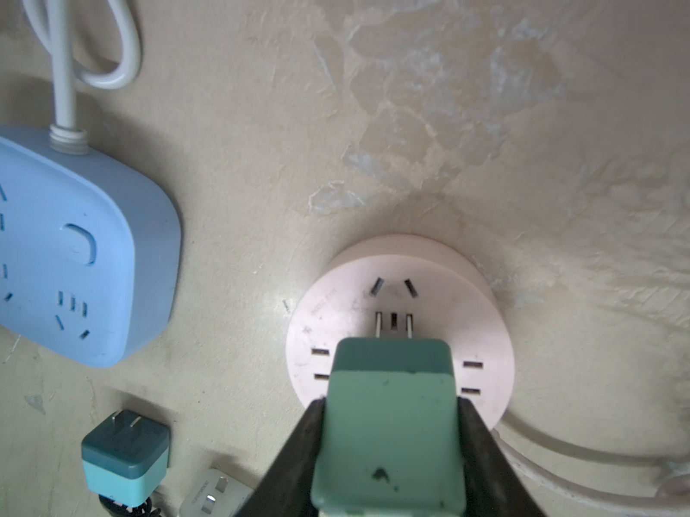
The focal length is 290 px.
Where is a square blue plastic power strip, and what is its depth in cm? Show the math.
Location: (81, 225)
Opposite edges: (79, 156), (79, 362)
Apparent span = 362 − 156 = 206 px
Actual span ≈ 9.8 cm
Distance = focal length × actual span ÷ apparent span = 290 × 9.8 ÷ 206 = 13.8 cm
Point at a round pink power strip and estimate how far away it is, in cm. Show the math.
Location: (400, 275)
Opposite edges: (293, 313), (510, 339)
Apparent span = √((510 − 293)² + (339 − 313)²) = 219 px
Actual span ≈ 9.5 cm
Distance = focal length × actual span ÷ apparent span = 290 × 9.5 ÷ 219 = 12.6 cm
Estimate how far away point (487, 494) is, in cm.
6.6
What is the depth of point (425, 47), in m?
0.115
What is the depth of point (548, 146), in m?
0.119
